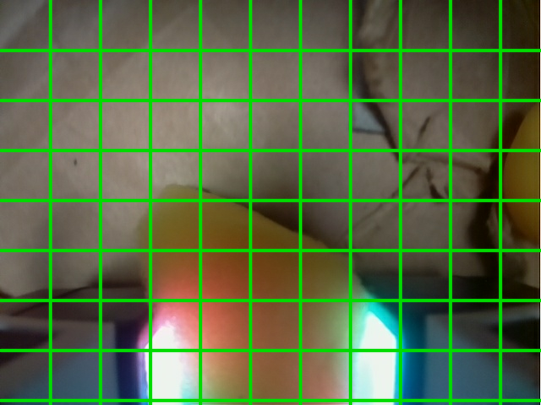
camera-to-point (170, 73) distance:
78 millimetres.
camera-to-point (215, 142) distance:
81 millimetres.
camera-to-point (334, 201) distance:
84 millimetres.
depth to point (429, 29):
73 millimetres.
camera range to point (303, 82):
80 millimetres.
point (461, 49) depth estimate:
73 millimetres.
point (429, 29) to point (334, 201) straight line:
56 millimetres.
